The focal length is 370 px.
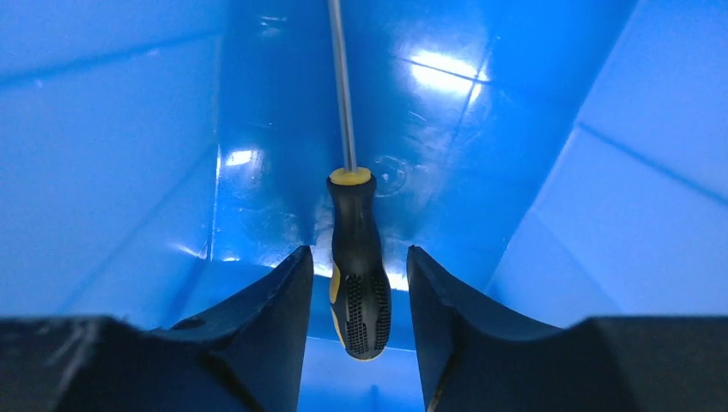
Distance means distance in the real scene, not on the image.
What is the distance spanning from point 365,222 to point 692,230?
3.85 inches

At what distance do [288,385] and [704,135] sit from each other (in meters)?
0.133

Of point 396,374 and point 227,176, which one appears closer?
point 227,176

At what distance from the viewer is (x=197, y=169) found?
0.135 meters

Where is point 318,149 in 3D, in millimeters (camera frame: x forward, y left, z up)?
(147, 18, 24)

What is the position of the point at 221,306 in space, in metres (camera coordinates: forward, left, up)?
(0.087, 0.034, -0.023)

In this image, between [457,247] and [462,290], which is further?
[457,247]

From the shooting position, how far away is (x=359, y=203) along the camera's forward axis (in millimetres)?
137

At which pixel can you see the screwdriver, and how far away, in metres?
(355, 257), 0.142 metres

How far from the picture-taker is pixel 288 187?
154 millimetres

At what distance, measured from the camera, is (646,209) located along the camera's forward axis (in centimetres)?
11.3

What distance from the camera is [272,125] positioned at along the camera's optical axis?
141 mm

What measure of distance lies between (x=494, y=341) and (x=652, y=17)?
5.27 inches

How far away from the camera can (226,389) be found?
2.37 inches

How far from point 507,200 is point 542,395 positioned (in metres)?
0.129

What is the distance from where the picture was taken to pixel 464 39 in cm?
13.1

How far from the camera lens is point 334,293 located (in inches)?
5.96

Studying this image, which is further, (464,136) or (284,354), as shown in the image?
(464,136)
